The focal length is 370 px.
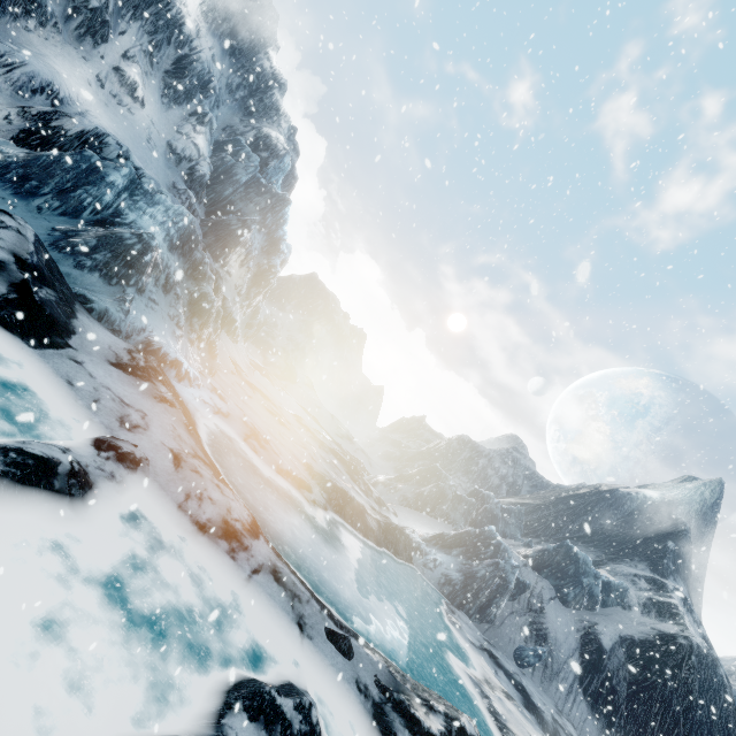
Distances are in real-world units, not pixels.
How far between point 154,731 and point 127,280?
14.1 meters

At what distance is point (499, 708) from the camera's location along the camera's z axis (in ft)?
45.4

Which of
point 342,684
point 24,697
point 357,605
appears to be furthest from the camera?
point 357,605

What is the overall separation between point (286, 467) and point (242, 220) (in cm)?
2269

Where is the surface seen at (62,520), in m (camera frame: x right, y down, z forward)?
(-4.28, 2.14, 5.16)

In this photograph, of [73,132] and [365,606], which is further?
[73,132]

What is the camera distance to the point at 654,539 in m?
42.8

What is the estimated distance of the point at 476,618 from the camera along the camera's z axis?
83.4 feet

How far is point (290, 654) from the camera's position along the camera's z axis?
6.89 m

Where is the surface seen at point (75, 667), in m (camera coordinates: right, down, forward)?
(-3.21, 3.28, 4.04)

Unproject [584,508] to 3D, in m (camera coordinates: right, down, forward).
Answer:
(28.31, 18.40, 48.06)

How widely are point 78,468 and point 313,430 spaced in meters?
29.1

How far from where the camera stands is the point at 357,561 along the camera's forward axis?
15859 millimetres

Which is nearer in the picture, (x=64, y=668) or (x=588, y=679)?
(x=64, y=668)

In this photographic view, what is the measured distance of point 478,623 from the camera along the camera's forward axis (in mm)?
25266

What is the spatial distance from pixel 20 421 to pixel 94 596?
343 centimetres

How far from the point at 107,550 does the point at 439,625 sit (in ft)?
60.0

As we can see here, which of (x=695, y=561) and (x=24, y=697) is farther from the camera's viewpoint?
(x=695, y=561)

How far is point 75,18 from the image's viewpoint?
19844 millimetres

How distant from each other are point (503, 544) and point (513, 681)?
39.7 ft

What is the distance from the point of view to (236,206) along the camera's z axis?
1270 inches

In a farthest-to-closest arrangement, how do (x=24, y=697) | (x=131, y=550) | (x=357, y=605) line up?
(x=357, y=605) → (x=131, y=550) → (x=24, y=697)

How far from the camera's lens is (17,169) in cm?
1307
